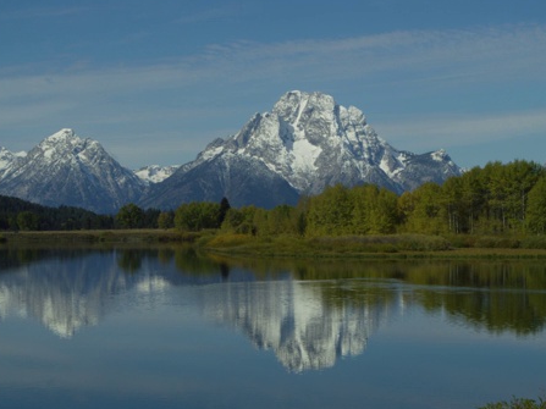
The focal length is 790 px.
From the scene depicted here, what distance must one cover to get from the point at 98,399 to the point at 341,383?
10.7m

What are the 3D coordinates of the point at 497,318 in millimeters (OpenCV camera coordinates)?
(15109, 7643, 53452)

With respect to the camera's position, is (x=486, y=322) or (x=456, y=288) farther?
(x=456, y=288)

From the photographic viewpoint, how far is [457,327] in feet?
163

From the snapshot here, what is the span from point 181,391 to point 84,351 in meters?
11.7

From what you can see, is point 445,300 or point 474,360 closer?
point 474,360

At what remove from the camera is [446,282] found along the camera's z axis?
76.2m

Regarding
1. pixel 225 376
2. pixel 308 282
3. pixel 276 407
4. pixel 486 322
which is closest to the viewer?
pixel 276 407

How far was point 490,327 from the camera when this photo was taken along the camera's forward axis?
1955 inches

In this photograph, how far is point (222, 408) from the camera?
31.3m

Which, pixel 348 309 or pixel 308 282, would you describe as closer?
pixel 348 309

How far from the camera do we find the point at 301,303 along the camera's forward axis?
204 ft

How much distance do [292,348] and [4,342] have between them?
57.2 ft

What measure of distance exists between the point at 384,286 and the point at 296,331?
25268 mm

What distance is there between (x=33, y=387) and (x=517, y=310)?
3553 centimetres

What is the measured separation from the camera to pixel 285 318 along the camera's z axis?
181 ft

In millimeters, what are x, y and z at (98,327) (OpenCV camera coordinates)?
(-11623, 8213, 52289)

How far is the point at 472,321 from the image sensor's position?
51.9 m

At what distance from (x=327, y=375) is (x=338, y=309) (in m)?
20.6

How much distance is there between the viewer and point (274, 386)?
3498cm

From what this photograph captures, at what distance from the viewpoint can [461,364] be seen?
128 feet

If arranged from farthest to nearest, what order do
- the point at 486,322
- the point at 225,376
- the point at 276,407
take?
the point at 486,322 > the point at 225,376 > the point at 276,407

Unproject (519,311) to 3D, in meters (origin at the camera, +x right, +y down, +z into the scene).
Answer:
(17.42, 7.59, 56.16)
